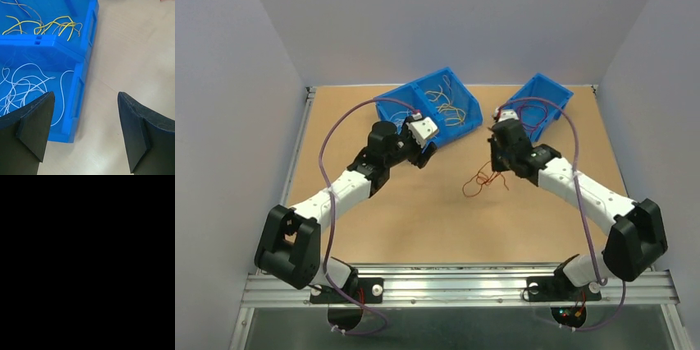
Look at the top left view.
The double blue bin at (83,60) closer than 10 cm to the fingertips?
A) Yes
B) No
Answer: B)
